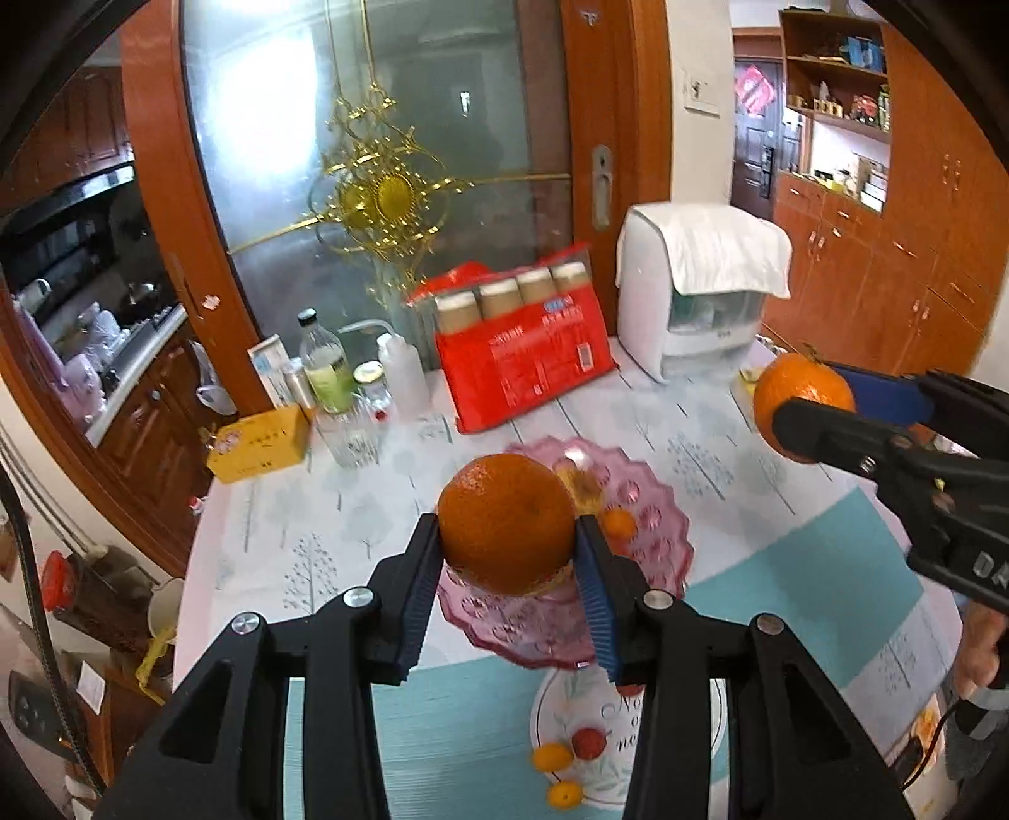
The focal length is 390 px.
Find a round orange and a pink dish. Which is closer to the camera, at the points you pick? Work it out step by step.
Round orange: at (506, 513), depth ≈ 10.6 cm
Pink dish: at (544, 630), depth ≈ 34.9 cm
Comparison: 10.6 < 34.9
Closer to the camera: round orange
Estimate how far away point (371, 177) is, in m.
0.492
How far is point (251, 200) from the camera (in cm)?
45.1
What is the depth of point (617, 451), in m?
0.454
